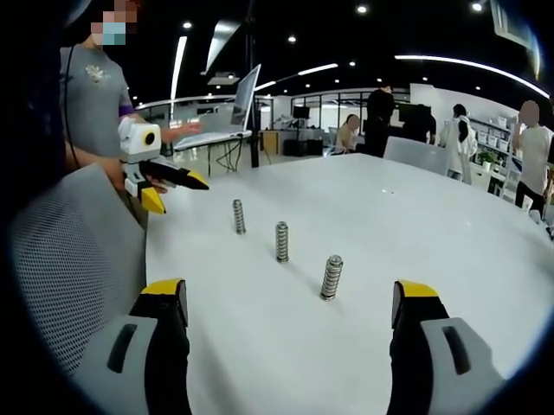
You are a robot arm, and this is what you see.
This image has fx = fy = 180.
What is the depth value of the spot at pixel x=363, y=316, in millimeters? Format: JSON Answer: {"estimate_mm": 152}
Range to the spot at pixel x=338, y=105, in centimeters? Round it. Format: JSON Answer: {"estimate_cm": 506}
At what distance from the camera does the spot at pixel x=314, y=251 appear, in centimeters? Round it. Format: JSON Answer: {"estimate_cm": 26}
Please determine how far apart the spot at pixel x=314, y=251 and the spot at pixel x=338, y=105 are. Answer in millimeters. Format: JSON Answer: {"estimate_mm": 6022}
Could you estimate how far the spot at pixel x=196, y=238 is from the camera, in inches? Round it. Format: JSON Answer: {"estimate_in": 11}
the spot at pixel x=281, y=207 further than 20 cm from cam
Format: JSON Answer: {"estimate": true}
